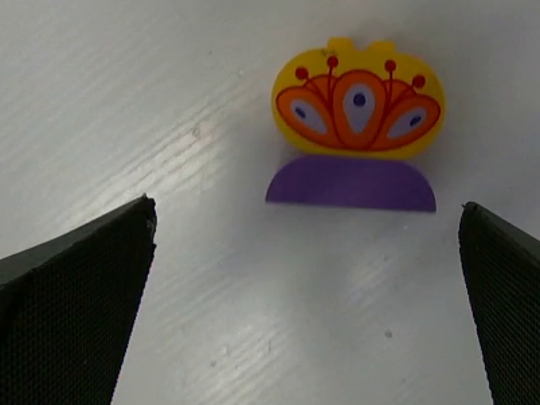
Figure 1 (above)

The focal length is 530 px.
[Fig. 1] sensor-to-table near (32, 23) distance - 22 centimeters
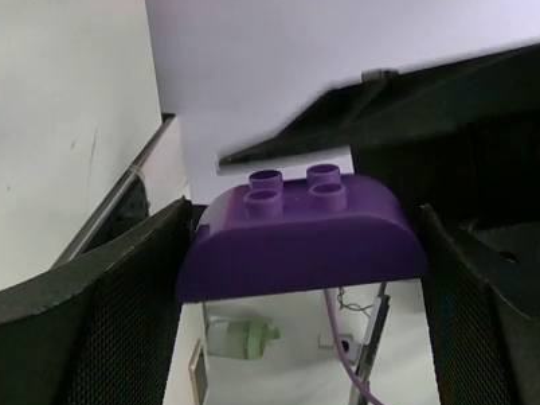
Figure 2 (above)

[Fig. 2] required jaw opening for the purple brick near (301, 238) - 3 centimeters
